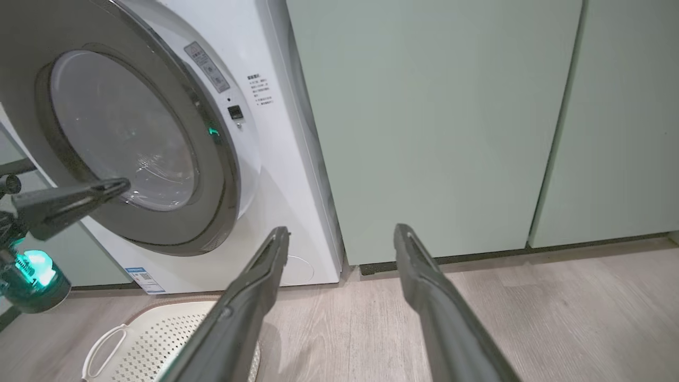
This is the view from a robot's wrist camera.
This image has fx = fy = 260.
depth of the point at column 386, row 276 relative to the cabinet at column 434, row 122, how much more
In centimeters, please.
25.7
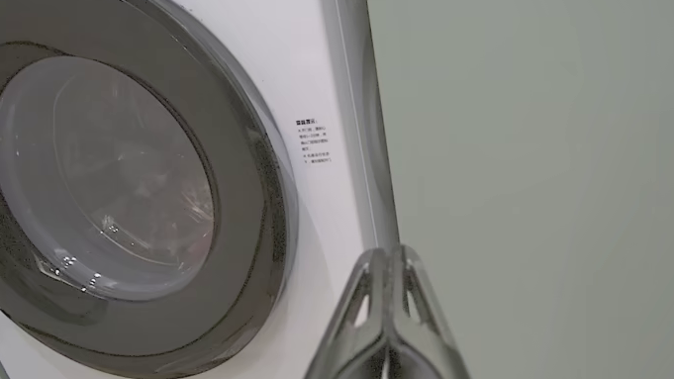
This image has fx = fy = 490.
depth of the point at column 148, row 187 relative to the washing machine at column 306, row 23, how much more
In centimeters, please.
14.2
